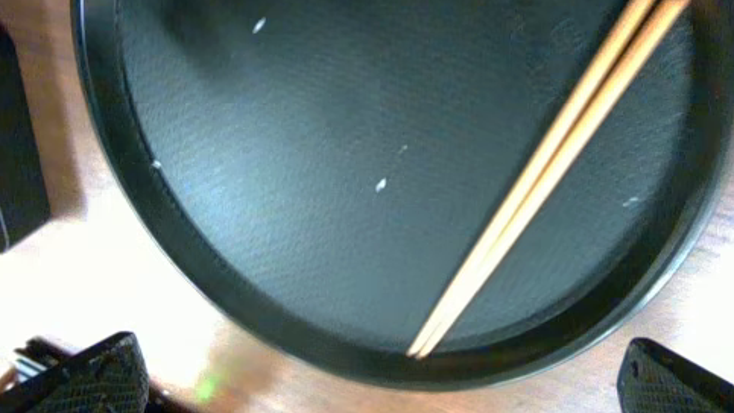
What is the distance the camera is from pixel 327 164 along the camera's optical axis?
302 mm

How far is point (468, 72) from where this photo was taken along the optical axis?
244 millimetres

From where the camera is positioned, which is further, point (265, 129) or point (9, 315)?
point (9, 315)

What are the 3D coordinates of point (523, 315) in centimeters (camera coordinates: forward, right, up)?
(28.8, 9.1, -6.3)

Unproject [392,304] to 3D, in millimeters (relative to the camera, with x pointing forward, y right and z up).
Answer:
(326, 17, -64)

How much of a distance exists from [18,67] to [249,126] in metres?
0.215

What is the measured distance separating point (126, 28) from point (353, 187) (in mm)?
186

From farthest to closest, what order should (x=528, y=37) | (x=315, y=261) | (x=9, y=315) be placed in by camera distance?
(x=9, y=315), (x=315, y=261), (x=528, y=37)

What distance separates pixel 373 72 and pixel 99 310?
37.8 cm

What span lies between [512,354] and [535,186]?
0.347ft

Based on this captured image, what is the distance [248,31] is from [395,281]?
178mm

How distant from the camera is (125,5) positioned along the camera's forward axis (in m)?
0.315

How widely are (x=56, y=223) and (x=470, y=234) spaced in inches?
14.88

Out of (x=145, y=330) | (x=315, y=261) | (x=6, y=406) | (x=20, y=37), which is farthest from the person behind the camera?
(x=145, y=330)

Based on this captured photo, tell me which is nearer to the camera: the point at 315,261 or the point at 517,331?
the point at 517,331

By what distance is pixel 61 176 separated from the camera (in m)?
0.420

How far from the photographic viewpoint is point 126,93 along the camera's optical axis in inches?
13.56

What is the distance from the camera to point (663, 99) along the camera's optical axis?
0.697 ft

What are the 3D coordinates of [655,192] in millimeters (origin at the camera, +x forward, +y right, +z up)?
(229, 136, 7)

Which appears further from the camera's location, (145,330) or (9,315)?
(9,315)

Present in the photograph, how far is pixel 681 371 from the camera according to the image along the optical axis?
78 millimetres

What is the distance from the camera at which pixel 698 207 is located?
211 millimetres

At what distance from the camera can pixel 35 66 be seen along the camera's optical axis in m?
0.377
